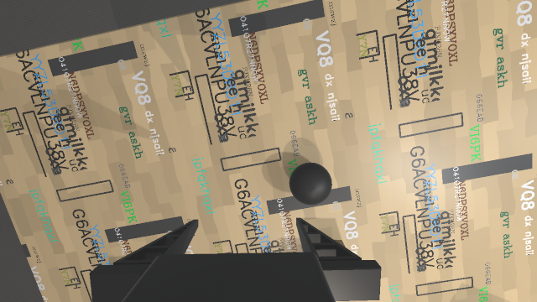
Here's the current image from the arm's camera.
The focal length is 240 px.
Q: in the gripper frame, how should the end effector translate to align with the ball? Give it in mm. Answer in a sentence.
Translate 54 mm right and 5 mm up.
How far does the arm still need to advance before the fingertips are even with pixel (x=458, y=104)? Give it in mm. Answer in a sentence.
Pixel (x=458, y=104) is 104 mm ahead.
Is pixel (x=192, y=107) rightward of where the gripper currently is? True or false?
false
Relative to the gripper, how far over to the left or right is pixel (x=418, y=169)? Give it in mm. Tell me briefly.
Roughly 178 mm right for pixel (x=418, y=169).
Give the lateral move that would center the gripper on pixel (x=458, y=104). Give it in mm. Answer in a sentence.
I'd say 212 mm right.
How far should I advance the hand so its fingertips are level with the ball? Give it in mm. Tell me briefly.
74 mm from the fingertips.
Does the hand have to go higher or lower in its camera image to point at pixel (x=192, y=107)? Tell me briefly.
In the picture, up.
